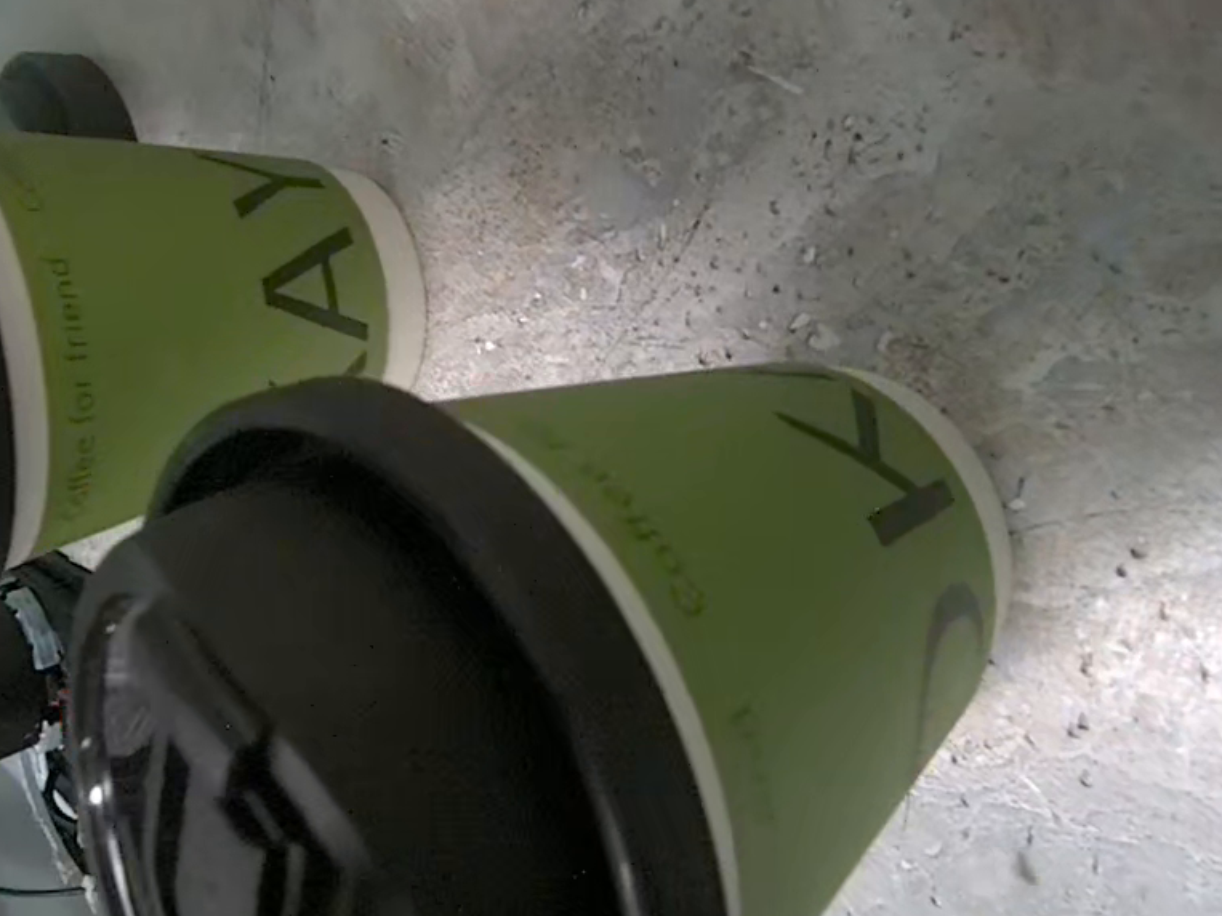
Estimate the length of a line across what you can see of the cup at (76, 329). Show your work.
Real size ≈ 7.5 cm
Edge pixels: (44, 550), (104, 139)
Size in pixels = √((104 - 44)² + (550 - 139)²) = 415 px
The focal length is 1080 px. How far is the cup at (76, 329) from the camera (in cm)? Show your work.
Depth = focal length × real size / size in pixels = 1080 × 7.5 / 415 = 19.5 cm
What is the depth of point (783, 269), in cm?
19.2
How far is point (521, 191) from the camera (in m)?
0.233
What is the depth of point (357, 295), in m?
0.242
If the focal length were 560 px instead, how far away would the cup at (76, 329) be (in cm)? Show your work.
Depth = focal length × real size / size in pixels = 560 × 7.5 / 415 = 10.1 cm
